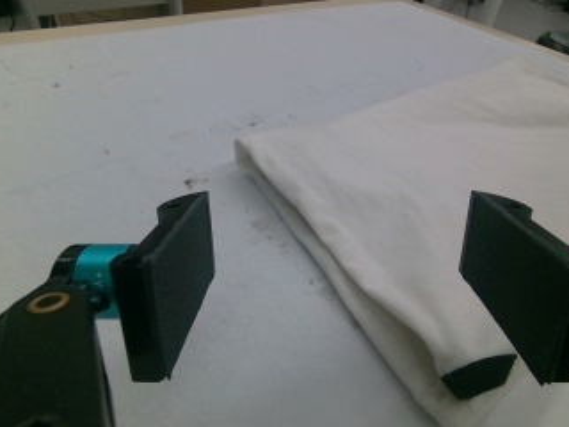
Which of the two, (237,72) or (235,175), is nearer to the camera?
(235,175)

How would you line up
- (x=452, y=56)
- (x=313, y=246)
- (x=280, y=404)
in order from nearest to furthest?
1. (x=280, y=404)
2. (x=313, y=246)
3. (x=452, y=56)

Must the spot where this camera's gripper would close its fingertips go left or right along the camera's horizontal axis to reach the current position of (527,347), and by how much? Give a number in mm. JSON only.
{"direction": "right", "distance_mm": 37}

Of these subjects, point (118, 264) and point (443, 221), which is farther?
point (443, 221)

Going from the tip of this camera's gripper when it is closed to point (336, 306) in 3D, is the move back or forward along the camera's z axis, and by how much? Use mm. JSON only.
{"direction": "forward", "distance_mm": 53}

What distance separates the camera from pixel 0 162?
21.9 cm

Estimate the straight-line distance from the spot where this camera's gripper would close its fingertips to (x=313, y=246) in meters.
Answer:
0.078

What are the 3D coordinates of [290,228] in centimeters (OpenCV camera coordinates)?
(0.4, 0.8, 19.8)

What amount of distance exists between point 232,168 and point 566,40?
175.0 centimetres

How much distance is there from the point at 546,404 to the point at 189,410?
13.1 cm

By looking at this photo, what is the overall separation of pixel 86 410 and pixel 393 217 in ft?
0.605

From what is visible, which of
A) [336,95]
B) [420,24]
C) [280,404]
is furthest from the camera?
[420,24]

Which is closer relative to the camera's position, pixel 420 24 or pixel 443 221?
pixel 443 221

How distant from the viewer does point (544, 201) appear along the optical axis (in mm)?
232

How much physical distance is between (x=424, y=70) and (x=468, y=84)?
0.047 m

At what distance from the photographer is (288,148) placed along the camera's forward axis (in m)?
0.231

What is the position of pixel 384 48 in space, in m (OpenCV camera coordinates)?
(0.111, -0.182, 0.420)

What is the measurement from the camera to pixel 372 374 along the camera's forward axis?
144mm

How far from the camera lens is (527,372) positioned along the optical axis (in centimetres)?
14.7

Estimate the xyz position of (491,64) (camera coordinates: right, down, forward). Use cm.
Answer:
(23.1, -16.6, 41.6)

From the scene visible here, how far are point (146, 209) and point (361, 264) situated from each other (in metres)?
0.112

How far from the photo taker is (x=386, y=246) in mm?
194

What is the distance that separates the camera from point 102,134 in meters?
0.248

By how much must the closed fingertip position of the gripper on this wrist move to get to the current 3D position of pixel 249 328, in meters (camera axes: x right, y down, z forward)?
(-0.029, 0.038, 0.043)

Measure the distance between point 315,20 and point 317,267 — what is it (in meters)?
0.392

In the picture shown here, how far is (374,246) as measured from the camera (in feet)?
0.633

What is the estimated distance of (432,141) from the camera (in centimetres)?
27.7
